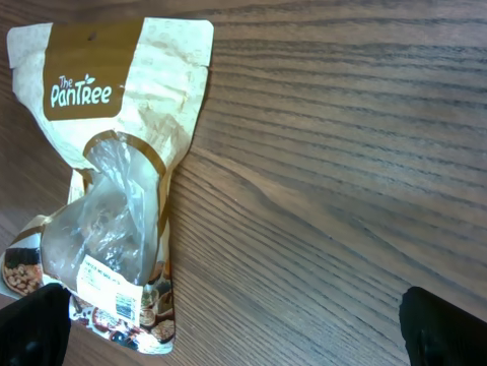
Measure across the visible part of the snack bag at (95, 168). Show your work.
Physical size ≈ 20.8 cm
Edges: (78, 322), (111, 24)
Size in the image = √((111 - 78)² + (322 - 24)²) = 300 px
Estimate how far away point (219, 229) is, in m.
0.205
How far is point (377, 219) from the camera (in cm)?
15.5
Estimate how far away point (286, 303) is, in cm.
18.5
